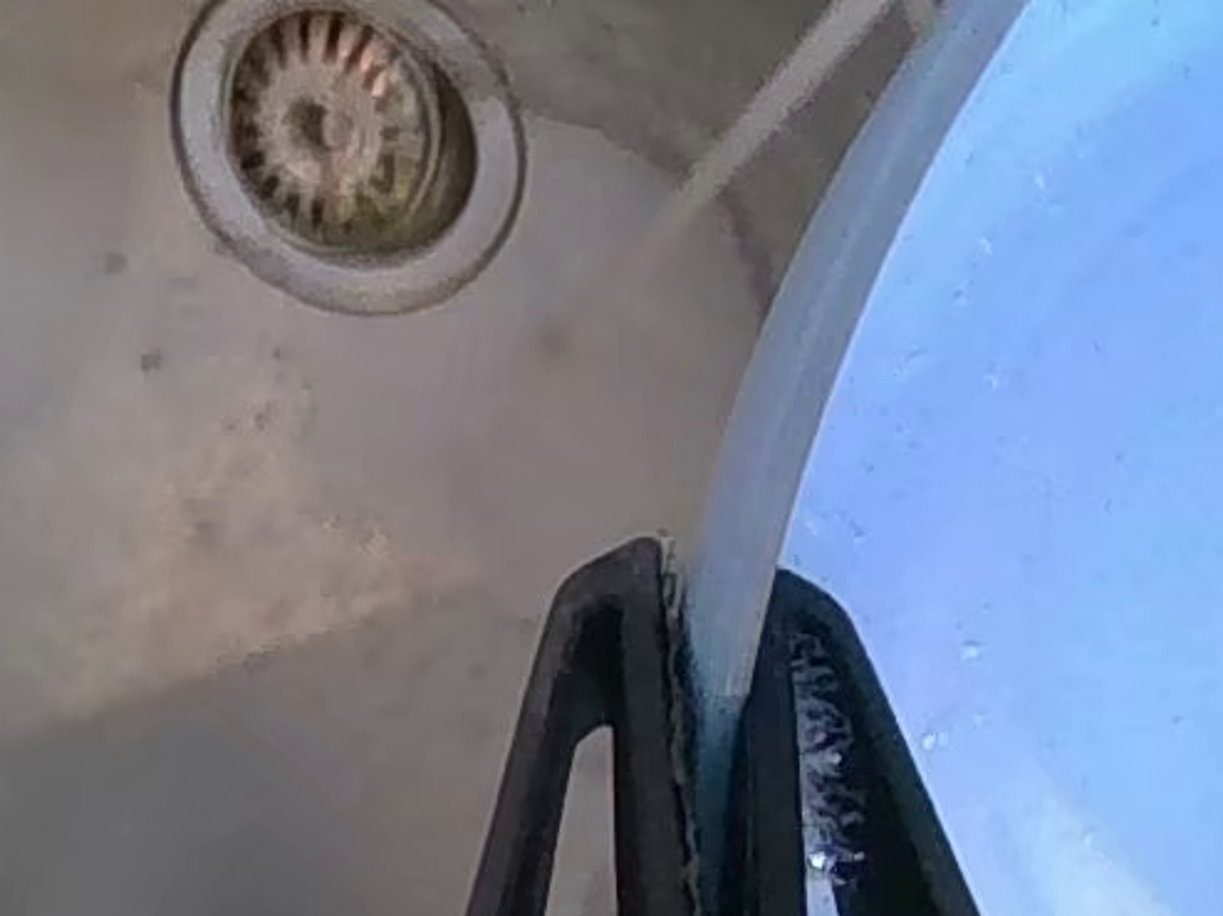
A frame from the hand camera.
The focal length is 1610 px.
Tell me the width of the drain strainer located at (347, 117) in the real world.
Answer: 0.119 meters
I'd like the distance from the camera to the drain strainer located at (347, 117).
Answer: 0.524 meters
